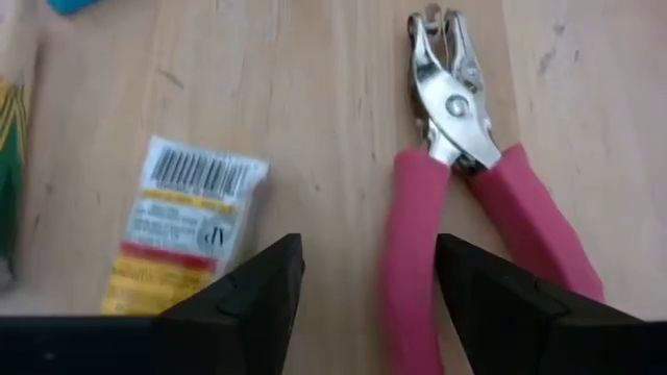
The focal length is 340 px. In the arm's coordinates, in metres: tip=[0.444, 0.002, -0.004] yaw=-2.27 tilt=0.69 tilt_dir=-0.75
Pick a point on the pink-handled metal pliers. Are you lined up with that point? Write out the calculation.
Pink-handled metal pliers: at (417, 208)
Spot straight below the gripper: (368, 247)
Error right in the image: about 0.011 m
Error up in the image: about 0.008 m
Image right, in the arm's axes = (cos(yaw), sin(yaw)) = (cos(-2.27), sin(-2.27)) = (-0.644, -0.765)
Image up, in the arm's axes = (-sin(yaw), cos(yaw)) = (0.765, -0.644)
Move = error right * image right + error up * image up = 0.011 * (-0.644, -0.765) + 0.008 * (0.765, -0.644) = (-0.001, -0.014) m
New position = tip + move = (0.444, 0.002) + (-0.001, -0.014) = (0.443, -0.012) m
Length of the move = sqrt((-0.001)^2 + (-0.014)^2) = 0.014 m
Lined up (within 0.02 m)? 0.014 < 0.02, so yes
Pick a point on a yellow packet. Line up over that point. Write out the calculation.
Yellow packet: at (182, 223)
Spot straight below the gripper: (368, 247)
Error right in the image: about -0.049 m
Error up in the image: about 0.001 m
Image right, in the arm's axes = (cos(yaw), sin(yaw)) = (cos(-2.27), sin(-2.27)) = (-0.644, -0.765)
Image up, in the arm's axes = (-sin(yaw), cos(yaw)) = (0.765, -0.644)
Move = error right * image right + error up * image up = -0.049 * (-0.644, -0.765) + 0.001 * (0.765, -0.644) = (0.032, 0.037) m
New position = tip + move = (0.444, 0.002) + (0.032, 0.037) = (0.476, 0.039) m
Length of the move = sqrt(0.032^2 + 0.037^2) = 0.049 m
Lined up to begin with (within 0.02 m)? 0.049 >= 0.02, so no
